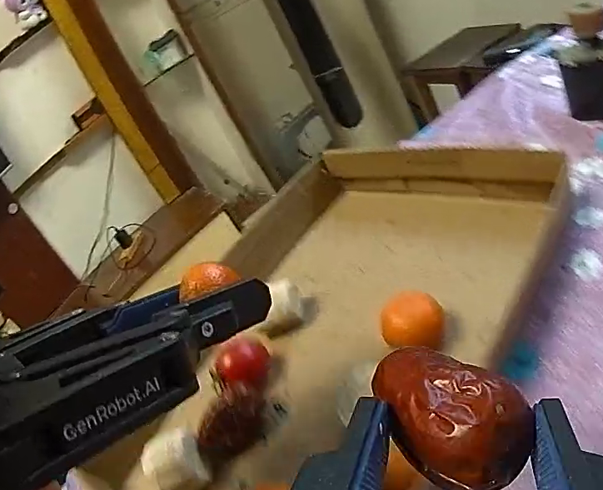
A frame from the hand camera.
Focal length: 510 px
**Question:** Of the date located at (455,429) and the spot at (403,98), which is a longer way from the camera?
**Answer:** the spot at (403,98)

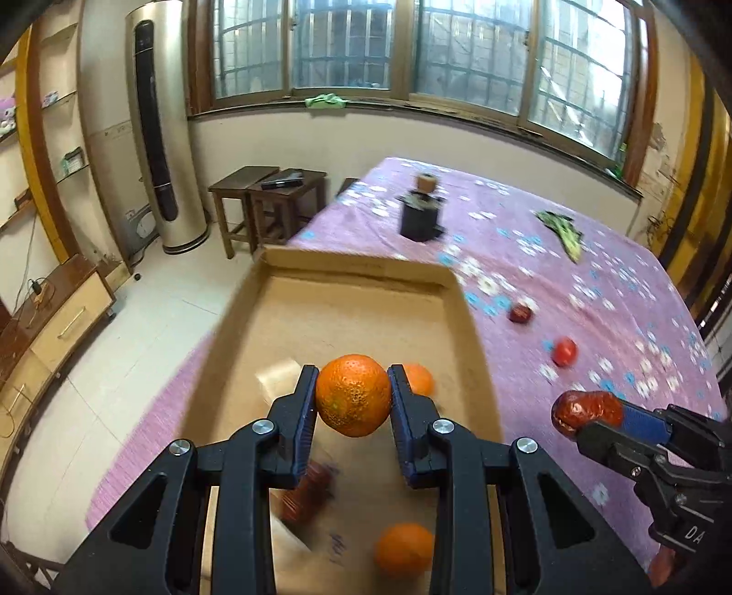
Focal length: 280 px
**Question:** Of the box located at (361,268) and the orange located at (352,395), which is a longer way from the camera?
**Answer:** the box

